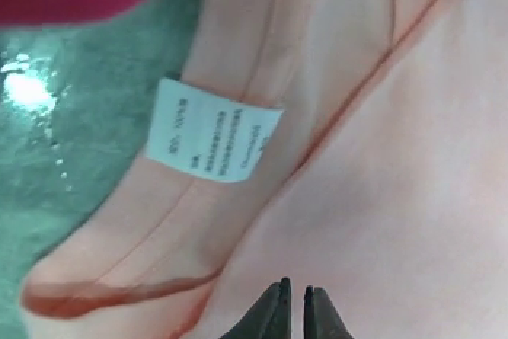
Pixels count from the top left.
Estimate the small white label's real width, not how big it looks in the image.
1.3 inches
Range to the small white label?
6.7 inches
